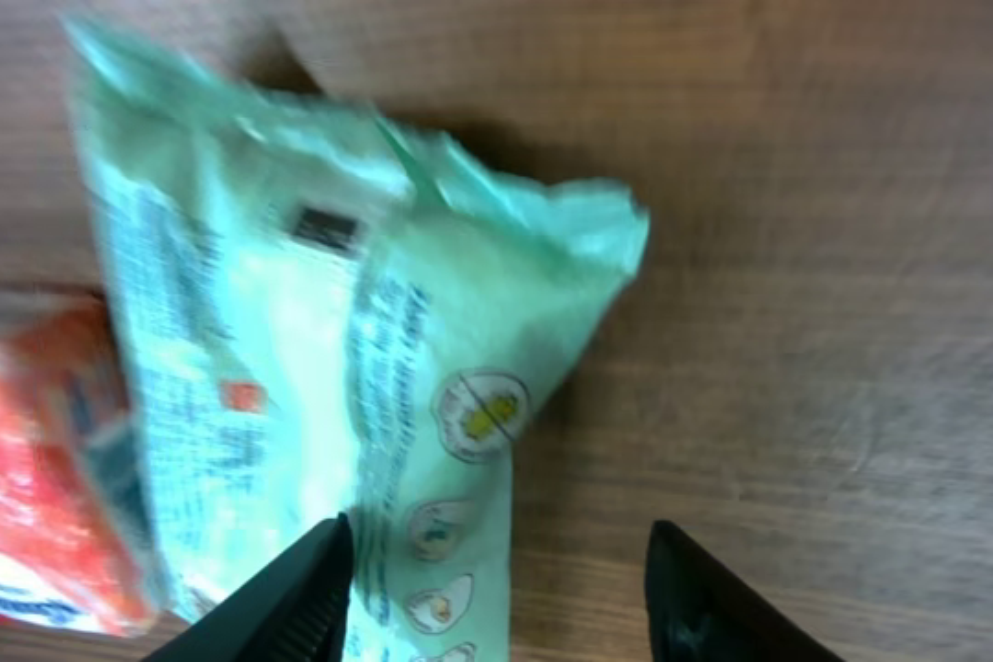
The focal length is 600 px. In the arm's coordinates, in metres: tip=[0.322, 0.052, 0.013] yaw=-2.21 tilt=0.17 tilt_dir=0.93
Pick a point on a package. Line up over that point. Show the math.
Package: pixel (32, 530)
Where the gripper would land: (520, 454)
Error right in the picture ≈ -0.094 m
Error up in the picture ≈ -0.014 m
Picture right, in the arm's axes = (cos(yaw), sin(yaw)) = (cos(-2.21), sin(-2.21)) = (-0.597, -0.803)
Picture up, in the arm's axes = (-sin(yaw), cos(yaw)) = (0.803, -0.597)
Move = error right × picture right + error up × picture up = -0.094 × (-0.597, -0.803) + (-0.014) × (0.803, -0.597) = (0.045, 0.084) m
Goal = tip + move = (0.322, 0.052) + (0.045, 0.084) = (0.367, 0.136) m
Length of the move = √(0.045² + 0.084²) = 0.095 m
Lined up to begin with (within 0.02 m)? 0.095 ≥ 0.02, so no
